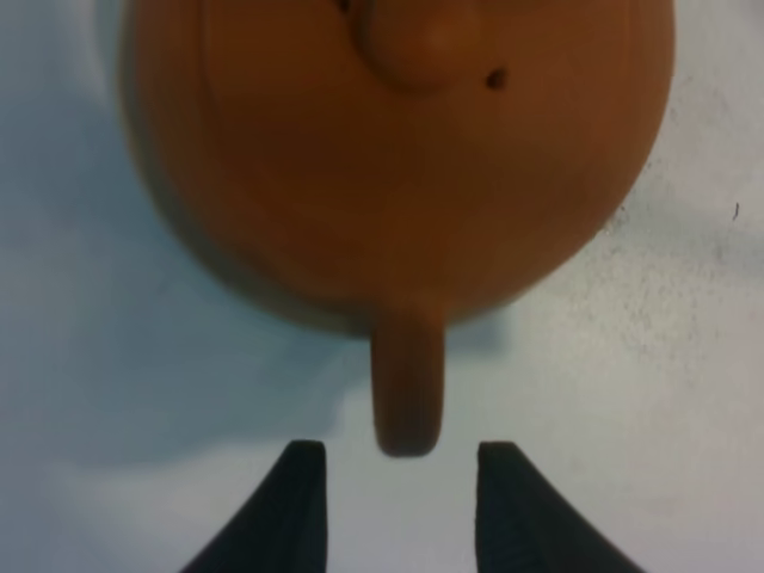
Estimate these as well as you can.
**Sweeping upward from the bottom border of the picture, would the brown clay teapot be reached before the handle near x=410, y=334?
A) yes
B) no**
B)

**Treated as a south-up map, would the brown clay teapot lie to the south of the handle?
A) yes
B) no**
A)

